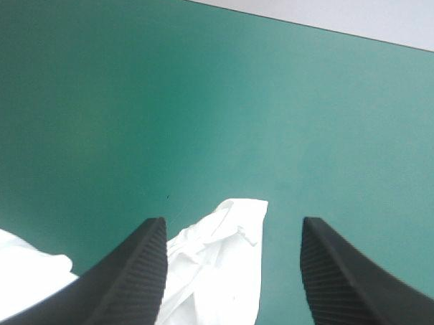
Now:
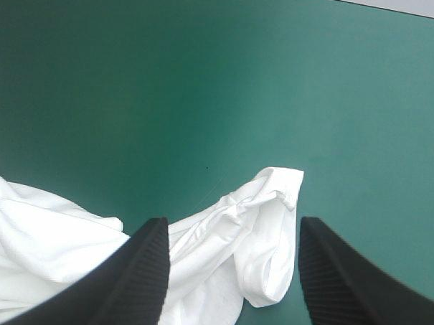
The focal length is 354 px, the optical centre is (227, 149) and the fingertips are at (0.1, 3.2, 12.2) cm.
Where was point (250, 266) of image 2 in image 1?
[211, 307]
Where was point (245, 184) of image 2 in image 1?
[206, 217]
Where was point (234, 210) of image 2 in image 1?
[192, 247]
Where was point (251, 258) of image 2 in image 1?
[212, 298]
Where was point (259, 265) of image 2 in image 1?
[220, 306]
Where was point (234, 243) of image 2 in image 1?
[193, 282]
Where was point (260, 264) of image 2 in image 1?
[221, 305]
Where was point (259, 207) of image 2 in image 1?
[221, 241]
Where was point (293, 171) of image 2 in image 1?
[256, 202]
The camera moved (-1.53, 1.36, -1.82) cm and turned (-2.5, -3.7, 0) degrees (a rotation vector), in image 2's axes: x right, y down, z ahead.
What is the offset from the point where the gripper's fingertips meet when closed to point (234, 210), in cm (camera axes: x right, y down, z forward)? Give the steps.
Same point in image 1: (192, 247)
Lens distortion: small
Corrected for the turn = (192, 247) rotated by (2.5, 3.7, 0) degrees = (215, 230)
Parallax in y = 230 - 210 = 20 px
Pixels from centre = 230 - 149 = 81 px
Depth = (focal length * move down - pixels from centre * move ahead) / parallax = (354 * 1.36 - 81 * (-1.82)) / 20 = (481.44 - (-147.42)) / 20 = 628.86 / 20 = 31.4 cm
Right of the camera = (x - centre x) * depth / focal length = (234 - 227) * 31.4 / 354 = 0.6 cm
Down from the camera = (y - centre y) * depth / focal length = (210 - 149) * 31.4 / 354 = 5.4 cm
From the fingertips = (right, down, depth) - fingertips = (0.6, 5.4, 31.4) - (0.1, 3.2, 12.2) = (0.5, 2.2, 19.2) cm
Between the fingers? no
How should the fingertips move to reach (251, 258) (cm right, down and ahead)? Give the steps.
Same point in image 1: (212, 298)
Lens distortion: small
Corrected for the turn = (212, 298) rotated by (2.5, 3.7, 0) degrees = (235, 280)
Parallax in y = 280 - 258 = 22 px
Pixels from centre = 280 - 149 = 131 px
Depth = (focal length * move down - pixels from centre * move ahead) / parallax = (354 * 1.36 - 131 * (-1.82)) / 22 = (481.44 - (-238.42)) / 22 = 719.86 / 22 = 32.7 cm
Right of the camera = (x - centre x) * depth / focal length = (251 - 227) * 32.7 / 354 = 2.2 cm
Down from the camera = (y - centre y) * depth / focal length = (258 - 149) * 32.7 / 354 = 10.1 cm
From the fingertips = (right, down, depth) - fingertips = (2.2, 10.1, 32.7) - (0.1, 3.2, 12.2) = (2.1, 6.9, 20.5) cm
Between the fingers? no
